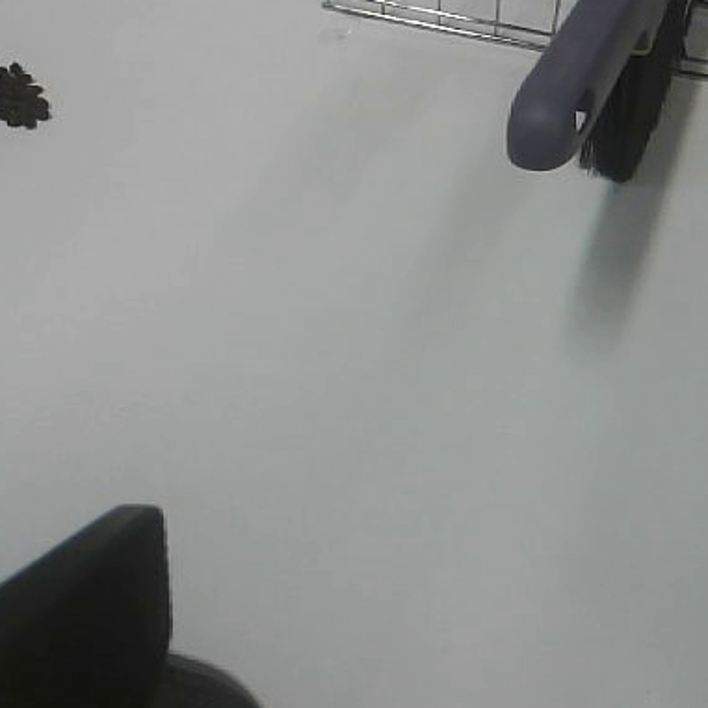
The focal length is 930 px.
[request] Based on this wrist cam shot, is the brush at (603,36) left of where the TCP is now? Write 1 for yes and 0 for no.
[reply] 0
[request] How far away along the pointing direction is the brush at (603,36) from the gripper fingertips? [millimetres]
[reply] approximately 271 mm
